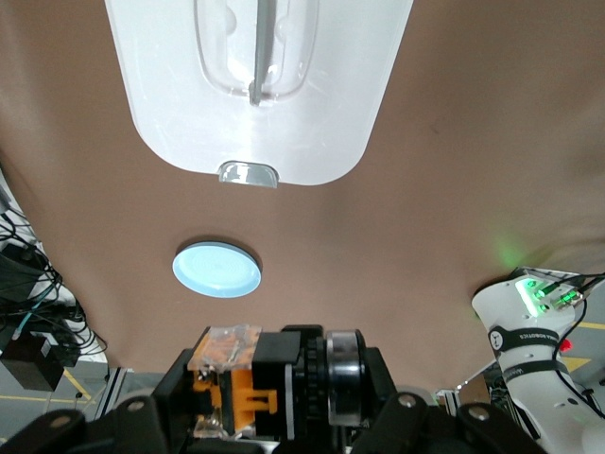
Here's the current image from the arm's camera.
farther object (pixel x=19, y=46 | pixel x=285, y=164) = pixel x=19, y=46
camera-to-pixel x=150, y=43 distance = 0.31 m
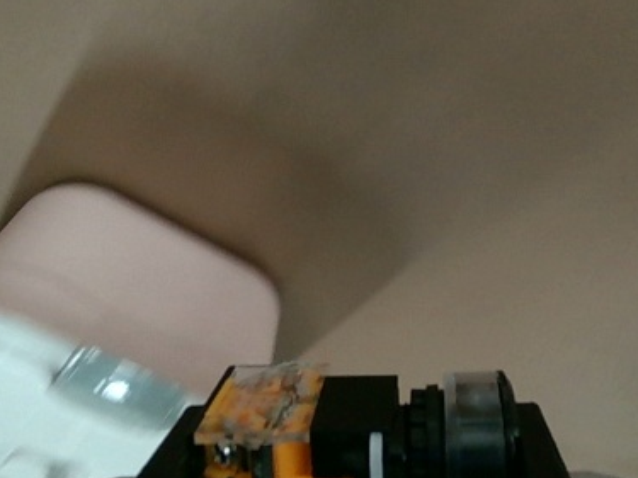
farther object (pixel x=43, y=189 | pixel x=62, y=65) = pixel x=43, y=189
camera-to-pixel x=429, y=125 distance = 0.39 m
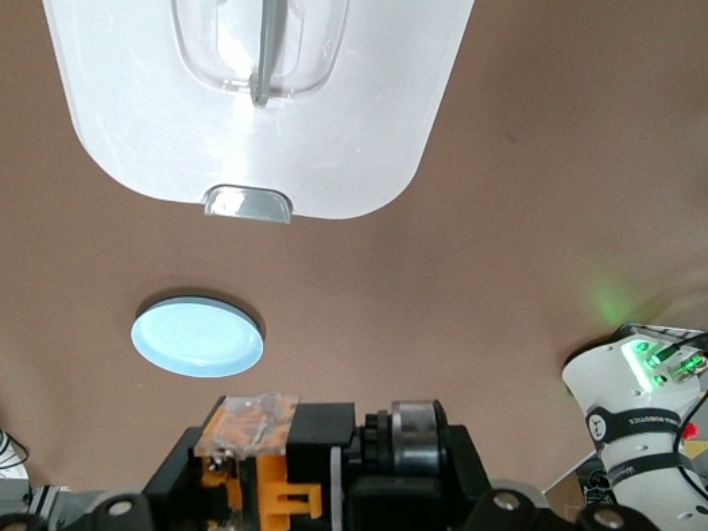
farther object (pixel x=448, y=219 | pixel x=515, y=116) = pixel x=448, y=219
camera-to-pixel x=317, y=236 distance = 0.64 m
